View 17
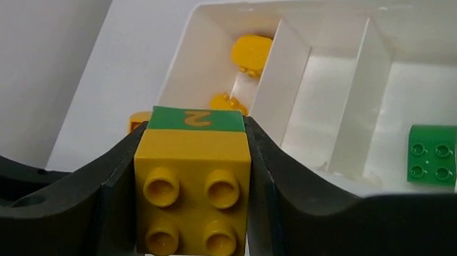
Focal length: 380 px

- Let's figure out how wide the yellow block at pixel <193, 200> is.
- 3.0 cm
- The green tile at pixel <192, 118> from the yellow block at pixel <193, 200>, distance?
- 3.0 cm
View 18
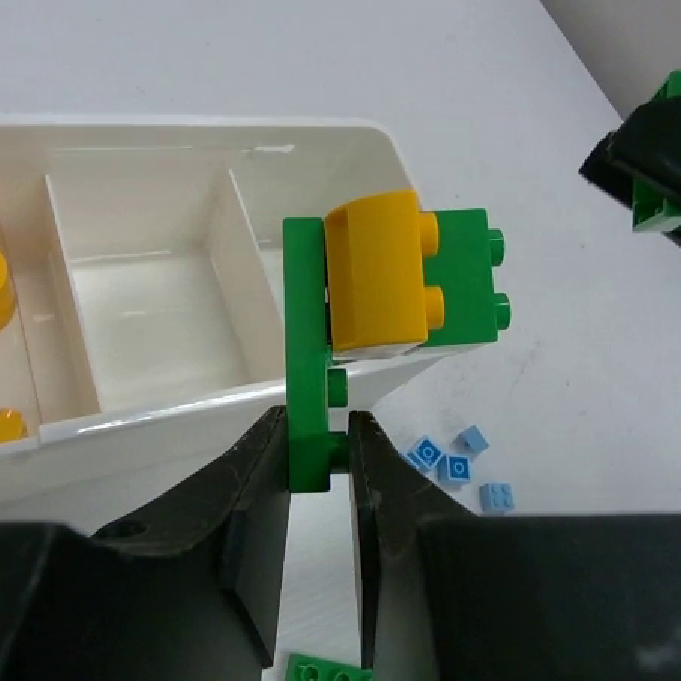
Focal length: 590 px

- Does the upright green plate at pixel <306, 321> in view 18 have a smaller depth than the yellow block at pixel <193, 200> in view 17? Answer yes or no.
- no
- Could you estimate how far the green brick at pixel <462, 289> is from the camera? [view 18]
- 12.9 cm
